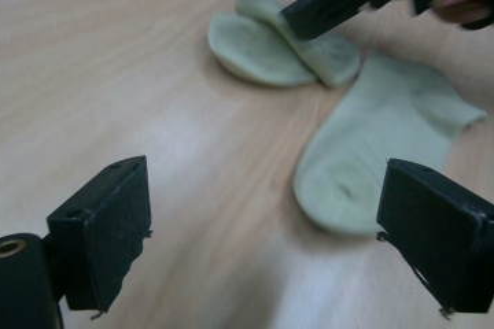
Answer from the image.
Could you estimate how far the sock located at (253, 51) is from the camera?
Roughly 202 mm from the viewpoint.
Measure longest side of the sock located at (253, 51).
My estimate is 77 mm.
